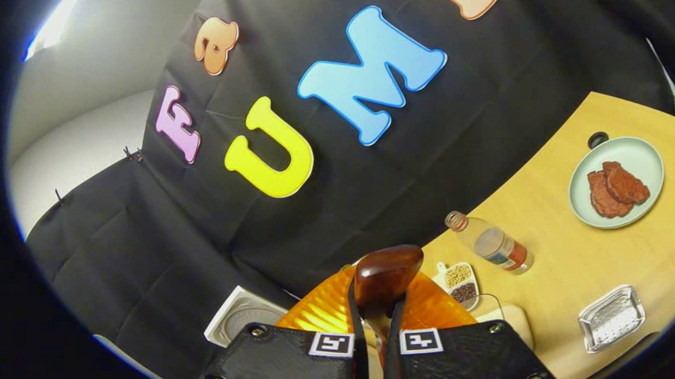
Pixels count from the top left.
the spot at column 382, row 8 observed depth - 0.480 meters
the wooden spoon near column 383, row 274 camera depth - 0.091 meters
measured distance the wooden spoon near column 383, row 274 to the spot at column 382, row 8 - 0.702 meters
camera depth of the spot at column 228, row 234 - 0.969 meters
the spot at column 477, row 274 distance from viewpoint - 0.462 meters
Distance (the spot at column 520, row 86, the spot at column 375, row 245) - 0.723 meters
depth at the spot at column 212, row 187 - 0.911 meters
